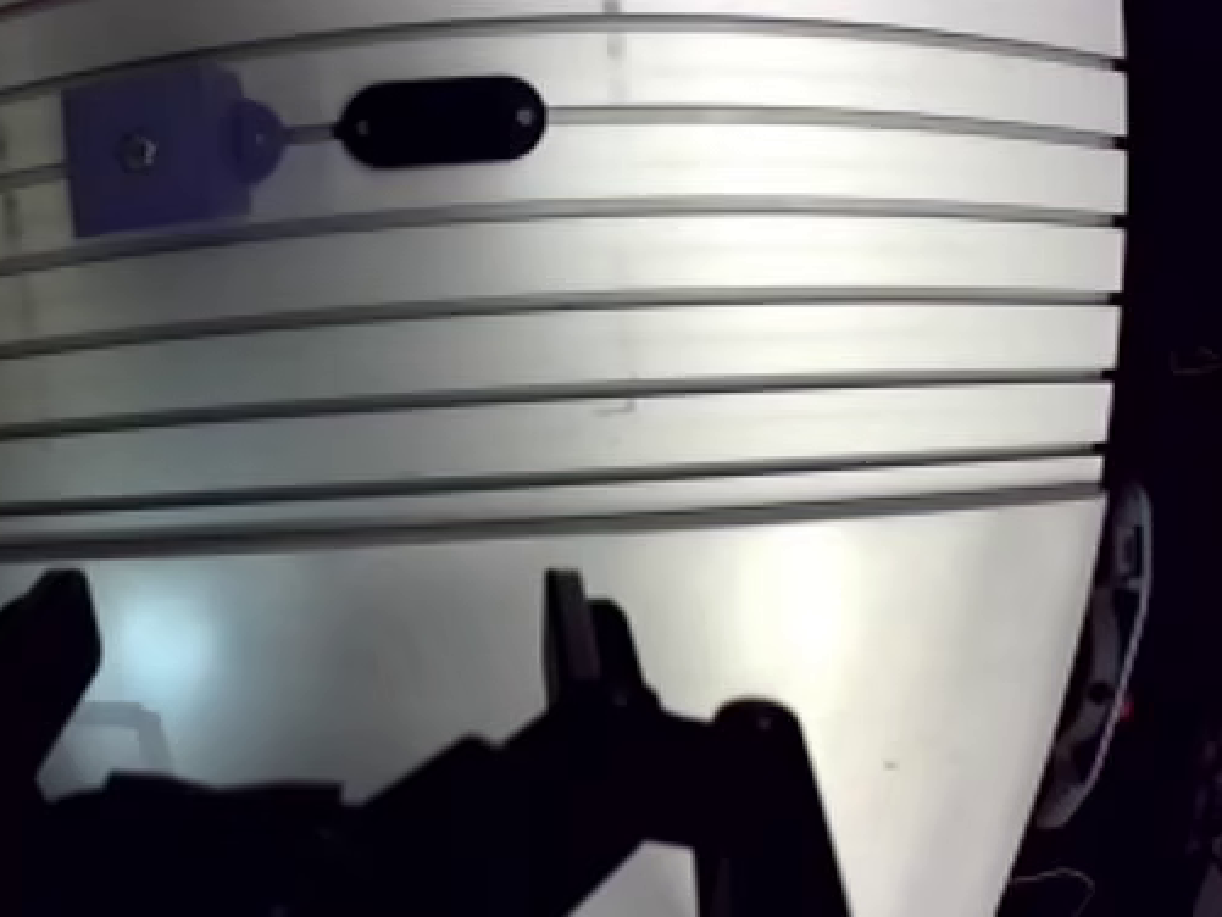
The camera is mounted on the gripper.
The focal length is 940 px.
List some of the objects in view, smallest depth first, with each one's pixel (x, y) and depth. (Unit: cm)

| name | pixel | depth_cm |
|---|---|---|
| purple plastic block | [181, 142] | 39.7 |
| black oval plate | [496, 118] | 44.7 |

